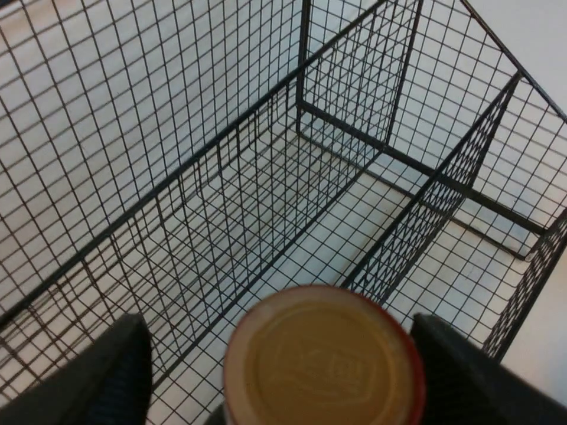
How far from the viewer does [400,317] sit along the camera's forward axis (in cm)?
42.4

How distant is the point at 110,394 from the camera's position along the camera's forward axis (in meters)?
0.09

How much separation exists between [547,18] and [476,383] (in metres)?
0.75

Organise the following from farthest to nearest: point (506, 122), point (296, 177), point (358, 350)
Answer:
point (506, 122) → point (296, 177) → point (358, 350)

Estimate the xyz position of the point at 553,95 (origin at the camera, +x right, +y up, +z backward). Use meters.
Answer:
(0.299, 0.130, -0.607)

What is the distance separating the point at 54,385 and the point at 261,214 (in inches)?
15.50

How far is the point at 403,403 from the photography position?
8.4cm

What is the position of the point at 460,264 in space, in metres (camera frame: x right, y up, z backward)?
(0.150, -0.044, -0.458)

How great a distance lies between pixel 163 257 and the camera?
1.454 ft

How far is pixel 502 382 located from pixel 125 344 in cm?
6.5

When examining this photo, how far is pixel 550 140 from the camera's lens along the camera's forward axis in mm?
563

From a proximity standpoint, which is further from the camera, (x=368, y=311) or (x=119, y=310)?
(x=119, y=310)

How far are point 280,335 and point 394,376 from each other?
0.02 meters

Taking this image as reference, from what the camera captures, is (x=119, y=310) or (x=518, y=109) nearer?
(x=119, y=310)

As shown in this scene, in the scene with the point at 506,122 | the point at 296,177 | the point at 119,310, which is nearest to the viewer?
the point at 119,310

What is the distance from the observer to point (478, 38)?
67.4 cm

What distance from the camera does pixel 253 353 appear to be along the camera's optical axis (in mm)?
88

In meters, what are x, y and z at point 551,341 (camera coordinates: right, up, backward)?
(0.207, -0.100, -0.419)

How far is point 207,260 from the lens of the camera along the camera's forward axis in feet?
1.42

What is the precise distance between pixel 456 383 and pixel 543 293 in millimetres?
403

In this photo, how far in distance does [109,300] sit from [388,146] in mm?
304

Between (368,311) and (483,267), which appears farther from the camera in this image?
(483,267)

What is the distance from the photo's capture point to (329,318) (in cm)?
9.1
